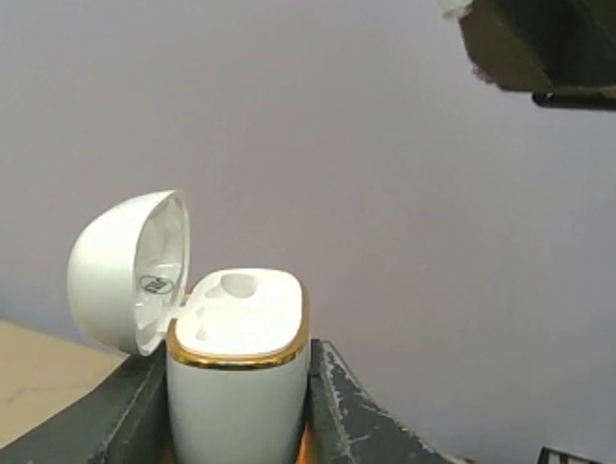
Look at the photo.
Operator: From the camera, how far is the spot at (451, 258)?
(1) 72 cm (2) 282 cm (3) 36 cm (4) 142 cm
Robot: 1
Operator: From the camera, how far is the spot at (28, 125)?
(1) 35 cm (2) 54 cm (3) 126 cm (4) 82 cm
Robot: 4
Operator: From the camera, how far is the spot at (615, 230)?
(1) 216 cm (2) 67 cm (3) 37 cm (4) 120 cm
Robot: 2
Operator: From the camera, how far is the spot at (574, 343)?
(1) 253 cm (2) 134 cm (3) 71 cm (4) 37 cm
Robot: 3
